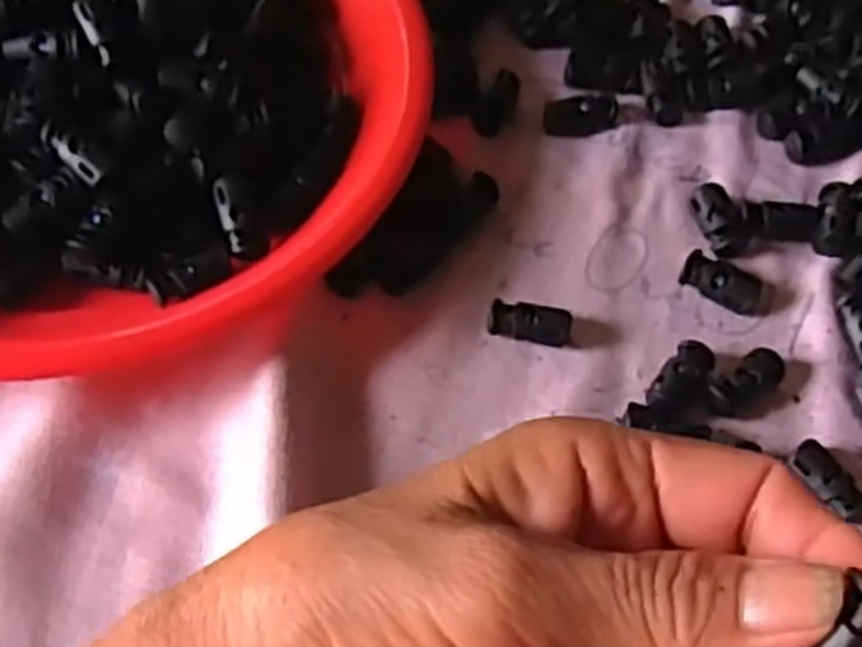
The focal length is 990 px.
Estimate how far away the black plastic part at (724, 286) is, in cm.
34.1
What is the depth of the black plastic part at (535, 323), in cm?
33.2
